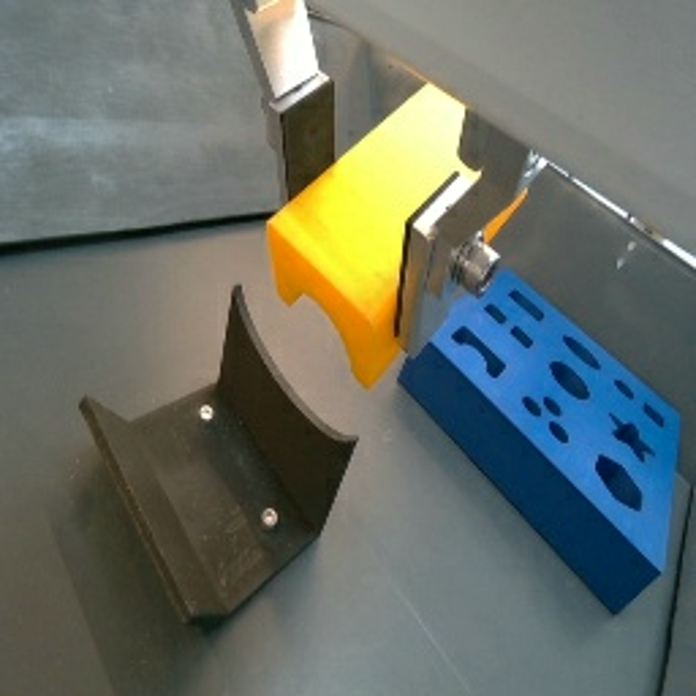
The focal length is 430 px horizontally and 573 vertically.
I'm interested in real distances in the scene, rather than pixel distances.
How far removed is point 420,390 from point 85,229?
1.061 ft

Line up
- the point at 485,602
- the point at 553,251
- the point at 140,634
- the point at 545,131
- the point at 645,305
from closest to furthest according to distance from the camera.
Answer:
the point at 545,131 → the point at 140,634 → the point at 485,602 → the point at 645,305 → the point at 553,251

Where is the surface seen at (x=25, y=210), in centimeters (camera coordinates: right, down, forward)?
(-25.9, -8.5, 34.6)

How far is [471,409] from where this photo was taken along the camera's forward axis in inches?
14.68

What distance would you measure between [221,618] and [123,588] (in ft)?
0.18

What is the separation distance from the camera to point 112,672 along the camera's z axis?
0.20 metres

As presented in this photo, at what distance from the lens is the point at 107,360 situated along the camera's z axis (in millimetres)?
314

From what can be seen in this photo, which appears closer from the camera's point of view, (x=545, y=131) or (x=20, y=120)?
(x=545, y=131)

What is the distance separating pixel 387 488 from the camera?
1.091ft

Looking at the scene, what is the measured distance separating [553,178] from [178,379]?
50.3 cm

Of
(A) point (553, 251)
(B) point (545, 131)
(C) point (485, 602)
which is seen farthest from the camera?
(A) point (553, 251)

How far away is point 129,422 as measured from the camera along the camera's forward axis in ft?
0.92

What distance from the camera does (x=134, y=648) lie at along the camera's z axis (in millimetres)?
213

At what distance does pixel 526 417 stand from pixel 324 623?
8.53 inches

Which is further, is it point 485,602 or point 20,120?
point 20,120

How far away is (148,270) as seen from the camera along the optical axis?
1.282 ft

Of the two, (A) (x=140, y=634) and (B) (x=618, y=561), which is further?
(B) (x=618, y=561)

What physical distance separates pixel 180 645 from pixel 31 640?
6.8 cm

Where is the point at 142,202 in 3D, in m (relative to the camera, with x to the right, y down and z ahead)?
(-0.193, -0.107, 0.413)

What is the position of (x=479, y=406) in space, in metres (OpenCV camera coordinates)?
(0.121, 0.038, 0.368)

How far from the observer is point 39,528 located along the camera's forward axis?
0.759 feet

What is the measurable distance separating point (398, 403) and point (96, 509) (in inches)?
9.88

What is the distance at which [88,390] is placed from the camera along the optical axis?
0.963ft
